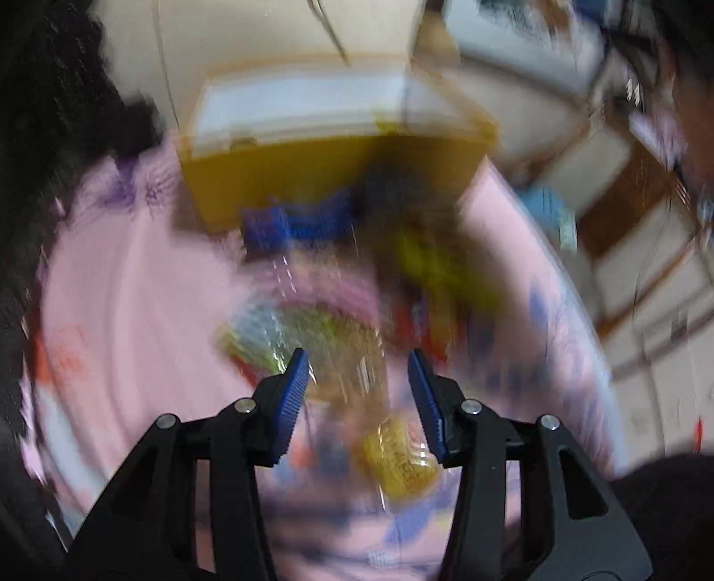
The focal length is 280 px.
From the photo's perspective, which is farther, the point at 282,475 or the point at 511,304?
the point at 511,304

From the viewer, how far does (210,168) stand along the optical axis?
0.610 ft

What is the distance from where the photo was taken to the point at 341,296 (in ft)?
0.595

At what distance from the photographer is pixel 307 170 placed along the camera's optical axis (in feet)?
0.729

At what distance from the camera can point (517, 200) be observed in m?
0.763

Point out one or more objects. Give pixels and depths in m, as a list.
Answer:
- pink flowered cloth (133, 313): 0.215 m
- yellow box (330, 178): 0.240 m

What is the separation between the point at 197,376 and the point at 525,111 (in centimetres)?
96.6

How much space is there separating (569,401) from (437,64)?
65.2 centimetres

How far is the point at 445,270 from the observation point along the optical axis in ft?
0.766

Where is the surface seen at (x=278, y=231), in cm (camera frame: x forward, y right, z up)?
(20.6, -6.1, 4.2)

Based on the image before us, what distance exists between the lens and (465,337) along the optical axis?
0.826ft

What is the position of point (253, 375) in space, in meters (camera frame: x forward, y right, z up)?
(0.202, -0.083, -0.073)

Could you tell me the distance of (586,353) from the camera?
25.5 centimetres

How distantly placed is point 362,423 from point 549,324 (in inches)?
9.66

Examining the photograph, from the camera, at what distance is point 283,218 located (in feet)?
0.692

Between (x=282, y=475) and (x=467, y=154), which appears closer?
(x=282, y=475)

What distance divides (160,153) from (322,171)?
1.148ft

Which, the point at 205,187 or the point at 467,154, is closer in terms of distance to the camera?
the point at 205,187
